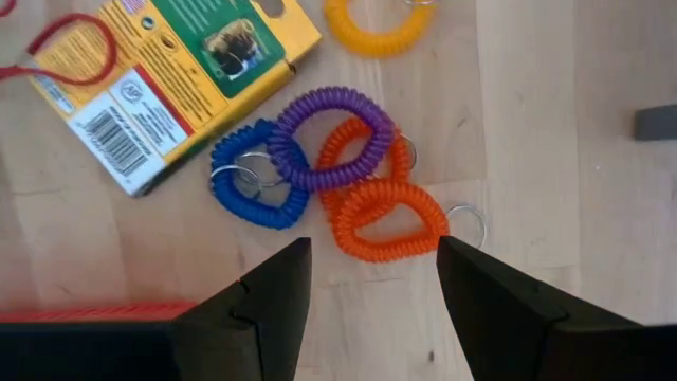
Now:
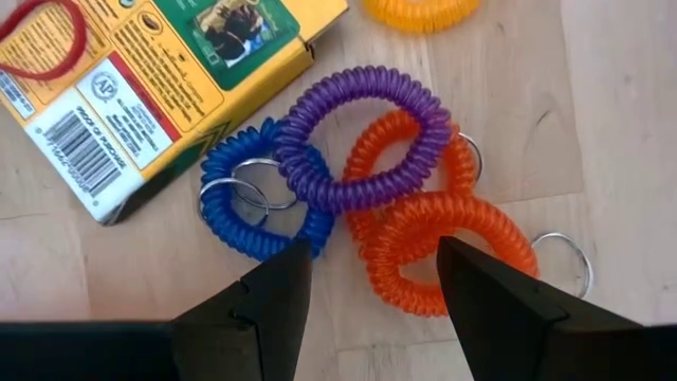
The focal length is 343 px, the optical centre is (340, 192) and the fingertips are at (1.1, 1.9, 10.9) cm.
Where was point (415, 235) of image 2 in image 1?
[367, 208]
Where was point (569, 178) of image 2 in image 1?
[477, 168]
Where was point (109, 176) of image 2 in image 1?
[138, 161]
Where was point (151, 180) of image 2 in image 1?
[171, 164]
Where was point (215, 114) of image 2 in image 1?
[221, 116]
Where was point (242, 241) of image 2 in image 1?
[242, 211]
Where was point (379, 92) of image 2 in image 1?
[343, 106]
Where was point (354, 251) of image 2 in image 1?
[323, 217]
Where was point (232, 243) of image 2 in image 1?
[235, 212]
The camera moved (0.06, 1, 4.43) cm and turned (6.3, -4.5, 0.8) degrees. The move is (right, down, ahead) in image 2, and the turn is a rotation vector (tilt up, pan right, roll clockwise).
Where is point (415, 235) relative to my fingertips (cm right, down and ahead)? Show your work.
Same point in image 1: (367, 208)
Lens distortion: small
Without the rotation = (367, 208) rotated by (-6.3, 4.5, -0.8) degrees = (395, 246)
Parallax in x = 395 - 415 = -20 px
Pixels from centre = 395 - 340 = 55 px
Depth = (focal length × move right - pixels from centre × move ahead) / parallax = (343 × 0.06 - 55 × 4.43) / (-20) = (20.58 - 243.65) / (-20) = -223.07 / (-20) = 11.2 cm
Right of the camera = (x - centre x) × depth / focal length = (415 - 340) × 11.2 / 343 = 2.4 cm
Down from the camera = (y - centre y) × depth / focal length = (235 - 192) × 11.2 / 343 = 1.4 cm
Offset = (right, down, depth) - fingertips = (2.4, 1.4, 11.2) - (1.1, 1.9, 10.9) = (1.3, -0.5, 0.3) cm
Would the fingertips close on that exact spot? yes
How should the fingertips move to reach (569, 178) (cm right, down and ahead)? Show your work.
Same point in image 1: (477, 168)
Lens distortion: small
Without the rotation = (477, 168) rotated by (-6.3, 4.5, -0.8) degrees = (509, 203)
Parallax in x = 509 - 569 = -60 px
Pixels from centre = 509 - 340 = 169 px
Depth = (focal length × move right - pixels from centre × move ahead) / parallax = (343 × 0.06 - 169 × 4.43) / (-60) = (20.58 - 748.67) / (-60) = -728.09 / (-60) = 12.1 cm
Right of the camera = (x - centre x) × depth / focal length = (569 - 340) × 12.1 / 343 = 8.1 cm
Down from the camera = (y - centre y) × depth / focal length = (178 - 192) × 12.1 / 343 = -0.5 cm
Offset = (right, down, depth) - fingertips = (8.1, -0.5, 12.1) - (1.1, 1.9, 10.9) = (7.0, -2.4, 1.2) cm
Would the fingertips close on that exact spot? no
